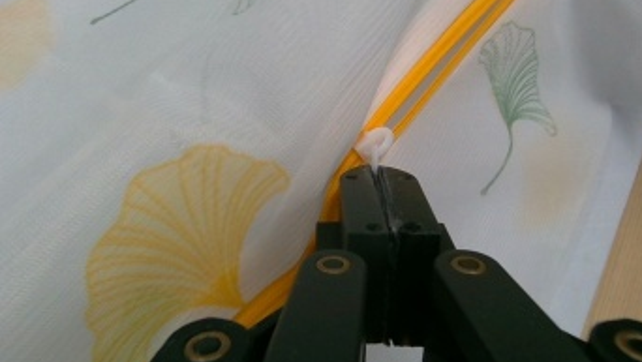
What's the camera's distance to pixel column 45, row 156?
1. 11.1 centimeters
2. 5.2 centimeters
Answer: 1
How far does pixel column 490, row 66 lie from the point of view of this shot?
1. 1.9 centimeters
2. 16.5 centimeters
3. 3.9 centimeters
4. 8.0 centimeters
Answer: 2
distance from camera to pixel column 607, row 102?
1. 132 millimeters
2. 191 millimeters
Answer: 2
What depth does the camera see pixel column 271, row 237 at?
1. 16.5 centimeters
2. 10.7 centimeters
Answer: 2
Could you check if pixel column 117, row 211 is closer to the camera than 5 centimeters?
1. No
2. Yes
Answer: 1
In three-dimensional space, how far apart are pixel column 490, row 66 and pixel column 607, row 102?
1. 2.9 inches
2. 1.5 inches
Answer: 1
